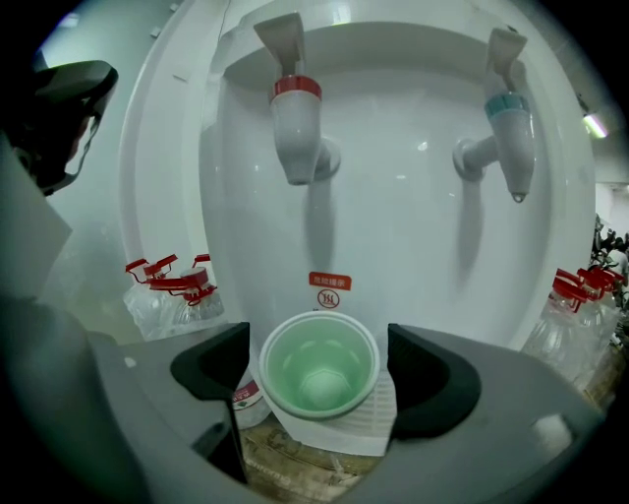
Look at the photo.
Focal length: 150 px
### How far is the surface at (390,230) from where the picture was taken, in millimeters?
Maybe 94 mm.

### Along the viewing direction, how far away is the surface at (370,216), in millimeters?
Around 96 mm.

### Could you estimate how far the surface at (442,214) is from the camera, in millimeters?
Approximately 79 mm.

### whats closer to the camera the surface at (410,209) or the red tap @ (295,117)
It's the red tap @ (295,117).

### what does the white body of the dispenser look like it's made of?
smooth, glossy plastic

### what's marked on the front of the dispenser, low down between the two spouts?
there's a red label with pale writing and a round red symbol just under it.

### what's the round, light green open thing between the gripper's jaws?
a cup

